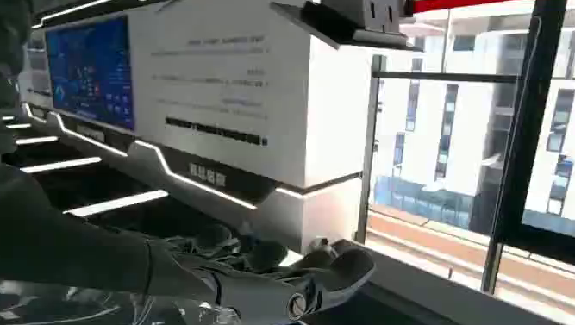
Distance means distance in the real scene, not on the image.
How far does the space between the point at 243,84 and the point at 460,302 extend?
109.28 inches

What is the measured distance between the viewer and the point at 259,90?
3561 mm

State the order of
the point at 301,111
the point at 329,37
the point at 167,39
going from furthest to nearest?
the point at 167,39
the point at 301,111
the point at 329,37

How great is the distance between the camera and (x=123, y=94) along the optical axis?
5.447 meters

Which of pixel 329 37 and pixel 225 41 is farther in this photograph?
pixel 225 41

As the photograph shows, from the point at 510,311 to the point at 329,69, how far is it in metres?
2.446

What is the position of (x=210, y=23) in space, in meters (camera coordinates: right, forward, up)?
(-0.808, 3.876, 1.455)

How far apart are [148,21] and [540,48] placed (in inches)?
166.18

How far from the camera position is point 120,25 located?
5.227 m

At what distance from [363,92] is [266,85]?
40.38 inches

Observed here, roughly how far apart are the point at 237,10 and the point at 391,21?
270.2cm

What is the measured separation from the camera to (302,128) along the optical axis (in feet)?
10.821

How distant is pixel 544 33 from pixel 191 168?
3.701m

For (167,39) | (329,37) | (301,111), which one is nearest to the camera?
(329,37)

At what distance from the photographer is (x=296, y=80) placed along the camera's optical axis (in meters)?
3.250

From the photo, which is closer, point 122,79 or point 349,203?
point 349,203

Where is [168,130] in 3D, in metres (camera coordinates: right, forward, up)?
(-1.554, 4.790, 0.416)

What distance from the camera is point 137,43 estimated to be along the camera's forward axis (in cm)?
495.7

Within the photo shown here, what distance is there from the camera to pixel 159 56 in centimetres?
463.3

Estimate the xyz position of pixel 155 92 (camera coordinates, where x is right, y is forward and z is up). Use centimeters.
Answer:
(-174.1, 483.1, 92.0)

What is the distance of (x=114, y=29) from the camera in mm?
5354

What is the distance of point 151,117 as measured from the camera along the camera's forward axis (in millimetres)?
5028

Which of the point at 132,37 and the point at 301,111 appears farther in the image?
the point at 132,37
